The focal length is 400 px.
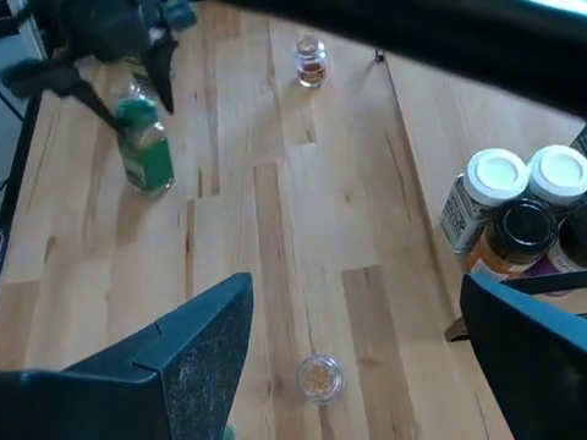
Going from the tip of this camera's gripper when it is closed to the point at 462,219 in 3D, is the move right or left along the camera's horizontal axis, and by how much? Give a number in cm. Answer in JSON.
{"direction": "right", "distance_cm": 12.6}

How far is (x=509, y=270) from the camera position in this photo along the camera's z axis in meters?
0.291

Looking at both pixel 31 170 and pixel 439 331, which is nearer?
pixel 439 331

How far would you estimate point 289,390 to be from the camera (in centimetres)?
38.7

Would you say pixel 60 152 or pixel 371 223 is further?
pixel 60 152

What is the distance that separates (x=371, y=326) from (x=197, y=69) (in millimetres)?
459

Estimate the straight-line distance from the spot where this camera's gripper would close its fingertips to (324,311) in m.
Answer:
0.318

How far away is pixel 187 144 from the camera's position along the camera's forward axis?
0.547 metres

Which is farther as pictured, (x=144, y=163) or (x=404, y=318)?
(x=144, y=163)

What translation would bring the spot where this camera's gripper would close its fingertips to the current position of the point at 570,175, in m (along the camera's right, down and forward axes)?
(0.186, -0.052, 0.169)

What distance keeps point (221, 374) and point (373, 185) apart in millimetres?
414

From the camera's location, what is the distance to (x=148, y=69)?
42.1 cm

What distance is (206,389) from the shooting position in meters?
0.076

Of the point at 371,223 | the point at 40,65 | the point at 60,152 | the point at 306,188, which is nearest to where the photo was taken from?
the point at 40,65

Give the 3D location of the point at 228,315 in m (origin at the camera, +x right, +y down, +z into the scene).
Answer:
(-0.014, 0.021, 0.086)

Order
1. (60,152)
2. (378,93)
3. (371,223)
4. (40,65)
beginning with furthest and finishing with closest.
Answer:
(60,152), (378,93), (371,223), (40,65)

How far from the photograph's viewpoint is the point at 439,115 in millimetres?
451

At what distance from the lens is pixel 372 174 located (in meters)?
0.481

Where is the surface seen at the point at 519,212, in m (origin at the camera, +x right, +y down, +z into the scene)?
(0.164, -0.006, 0.274)

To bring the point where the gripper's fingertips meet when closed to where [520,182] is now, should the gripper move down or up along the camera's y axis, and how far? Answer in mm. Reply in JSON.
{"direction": "up", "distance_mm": 47}

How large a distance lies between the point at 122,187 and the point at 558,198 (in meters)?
0.489

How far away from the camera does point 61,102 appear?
0.626 metres

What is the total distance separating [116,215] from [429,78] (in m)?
0.426

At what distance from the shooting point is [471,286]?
0.097m

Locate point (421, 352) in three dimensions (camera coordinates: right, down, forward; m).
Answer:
(0.127, 0.131, 0.382)

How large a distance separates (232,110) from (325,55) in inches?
6.37

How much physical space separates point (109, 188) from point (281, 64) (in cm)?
29.9
